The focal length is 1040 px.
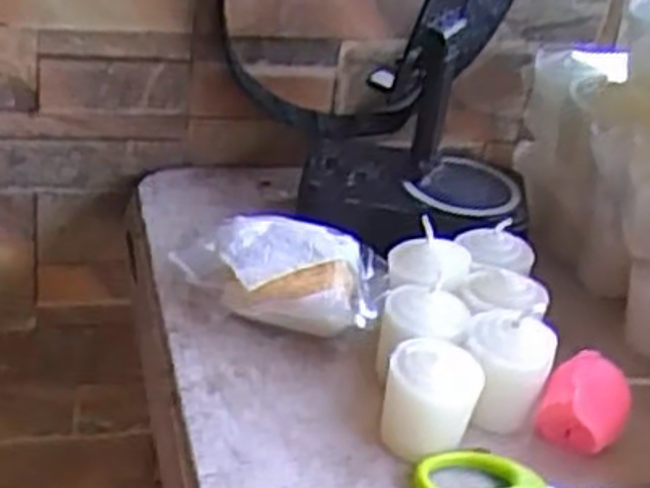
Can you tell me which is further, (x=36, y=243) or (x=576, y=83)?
(x=36, y=243)

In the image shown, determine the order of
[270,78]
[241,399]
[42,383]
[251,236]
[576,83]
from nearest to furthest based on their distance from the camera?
[241,399] → [251,236] → [576,83] → [270,78] → [42,383]

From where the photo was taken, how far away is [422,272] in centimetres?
47.3

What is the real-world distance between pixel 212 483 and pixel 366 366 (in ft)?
0.328

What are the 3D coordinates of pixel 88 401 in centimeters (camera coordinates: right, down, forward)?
(-16.8, 11.2, 73.4)

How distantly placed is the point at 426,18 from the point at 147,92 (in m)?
0.193

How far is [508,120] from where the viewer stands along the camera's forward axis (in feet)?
2.238

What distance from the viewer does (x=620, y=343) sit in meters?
0.535

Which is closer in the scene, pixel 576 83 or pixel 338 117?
pixel 576 83

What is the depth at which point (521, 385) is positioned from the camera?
0.432 meters

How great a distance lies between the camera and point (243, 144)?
644 mm

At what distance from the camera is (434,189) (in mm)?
554

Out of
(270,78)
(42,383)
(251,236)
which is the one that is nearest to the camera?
(251,236)

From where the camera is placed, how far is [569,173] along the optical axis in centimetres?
57.3

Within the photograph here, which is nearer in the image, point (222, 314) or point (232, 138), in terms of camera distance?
point (222, 314)

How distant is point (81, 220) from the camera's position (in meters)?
0.655

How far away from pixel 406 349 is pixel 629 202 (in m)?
0.151

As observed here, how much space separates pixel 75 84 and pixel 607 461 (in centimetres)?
37.0

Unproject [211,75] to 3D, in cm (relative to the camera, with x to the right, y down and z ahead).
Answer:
(-6.8, -10.1, 62.1)

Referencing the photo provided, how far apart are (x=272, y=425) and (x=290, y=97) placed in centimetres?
25.9

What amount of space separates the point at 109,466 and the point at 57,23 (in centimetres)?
34.1

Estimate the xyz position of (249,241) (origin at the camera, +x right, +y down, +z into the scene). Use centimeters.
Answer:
(-3.6, -0.1, 50.1)

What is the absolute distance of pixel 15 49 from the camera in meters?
0.600
